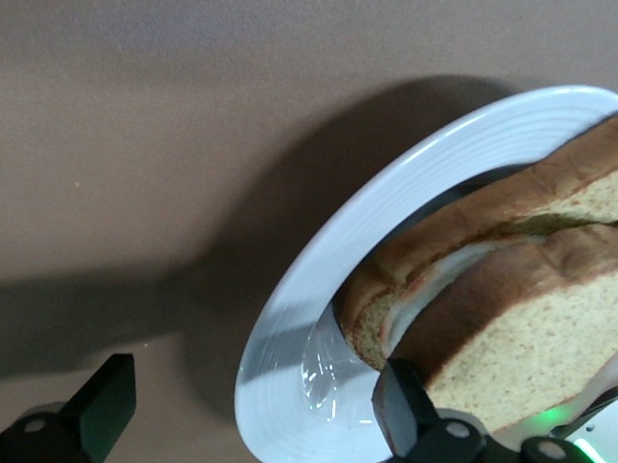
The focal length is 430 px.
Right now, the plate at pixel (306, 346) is 0.9 in from the gripper tips.
